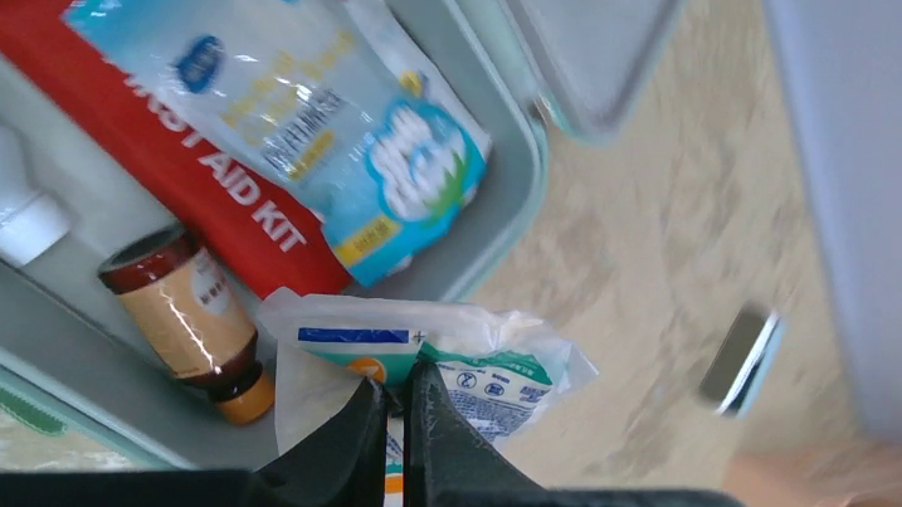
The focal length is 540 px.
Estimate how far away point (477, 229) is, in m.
0.28
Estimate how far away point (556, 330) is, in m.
0.41
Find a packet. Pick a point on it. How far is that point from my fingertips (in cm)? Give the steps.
Where the fingertips would meet: at (408, 375), depth ≈ 14.8 cm
Packet: at (242, 45), depth ≈ 22.3 cm
Ahead = object depth - fingertip depth = 22.3 - 14.8 = 7.5 cm
Right of the fingertips ≈ -7.3 cm
Down from the fingertips ≈ -12.4 cm
Total distance = √(ahead² + right² + down²) = √(7.5² + (-7.3)² + (-12.4)²) = 16.2 cm
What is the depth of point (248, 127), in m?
0.23
